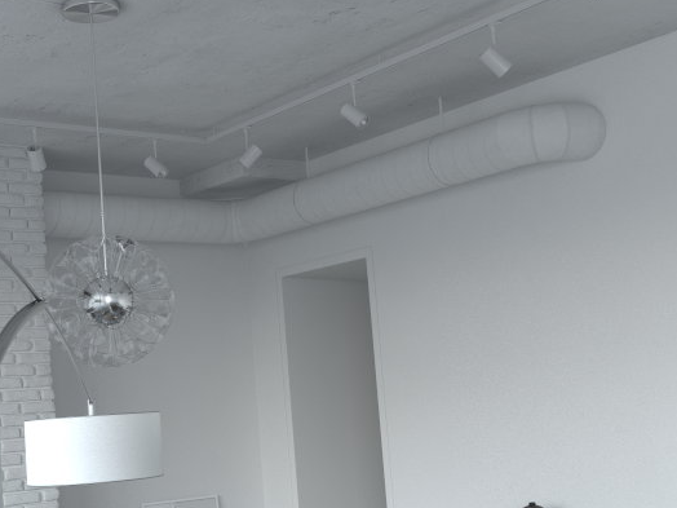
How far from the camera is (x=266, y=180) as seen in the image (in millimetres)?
8139

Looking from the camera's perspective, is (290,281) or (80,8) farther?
(290,281)

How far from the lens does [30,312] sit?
7.12ft

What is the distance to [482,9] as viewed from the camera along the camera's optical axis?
5.43m

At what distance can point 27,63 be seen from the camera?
5548mm

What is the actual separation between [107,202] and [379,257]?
184 centimetres

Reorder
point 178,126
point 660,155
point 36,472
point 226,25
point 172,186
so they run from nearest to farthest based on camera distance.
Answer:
point 36,472 < point 226,25 < point 660,155 < point 178,126 < point 172,186

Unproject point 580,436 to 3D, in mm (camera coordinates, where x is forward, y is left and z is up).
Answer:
(6397, -1324, -1002)

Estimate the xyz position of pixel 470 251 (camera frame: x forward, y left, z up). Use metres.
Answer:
(7.06, -0.80, 0.01)

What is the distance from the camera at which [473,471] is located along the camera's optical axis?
22.9 ft

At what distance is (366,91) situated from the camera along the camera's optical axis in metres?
6.61

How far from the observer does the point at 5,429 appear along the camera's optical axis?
670 cm

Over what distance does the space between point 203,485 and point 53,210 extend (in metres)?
2.35

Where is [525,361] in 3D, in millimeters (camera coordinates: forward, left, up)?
(6711, -1072, -621)

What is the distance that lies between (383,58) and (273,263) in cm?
285

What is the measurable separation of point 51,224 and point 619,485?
3786 millimetres

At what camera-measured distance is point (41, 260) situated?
7.03 metres

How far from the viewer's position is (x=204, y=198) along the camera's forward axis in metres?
8.59

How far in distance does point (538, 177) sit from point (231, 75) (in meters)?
1.88

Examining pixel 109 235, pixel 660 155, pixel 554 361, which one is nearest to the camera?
pixel 109 235

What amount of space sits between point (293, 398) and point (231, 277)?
3.46 feet

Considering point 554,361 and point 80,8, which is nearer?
point 80,8

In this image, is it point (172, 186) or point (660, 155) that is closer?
point (660, 155)
